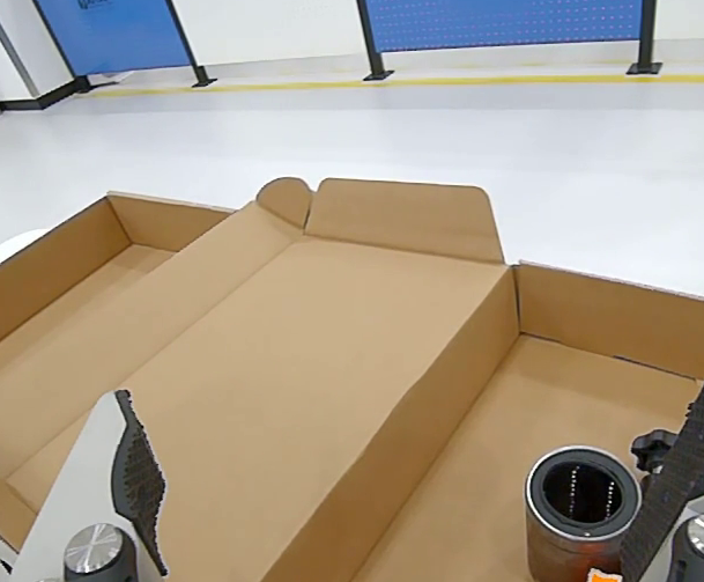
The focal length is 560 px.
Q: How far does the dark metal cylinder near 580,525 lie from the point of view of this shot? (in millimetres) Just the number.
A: 223
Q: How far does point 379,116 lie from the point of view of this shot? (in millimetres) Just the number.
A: 2725
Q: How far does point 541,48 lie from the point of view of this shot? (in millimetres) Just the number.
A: 2766
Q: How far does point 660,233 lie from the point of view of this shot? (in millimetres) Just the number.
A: 1527
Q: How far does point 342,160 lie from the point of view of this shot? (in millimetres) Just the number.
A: 2450
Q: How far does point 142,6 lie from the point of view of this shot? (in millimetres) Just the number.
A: 3897
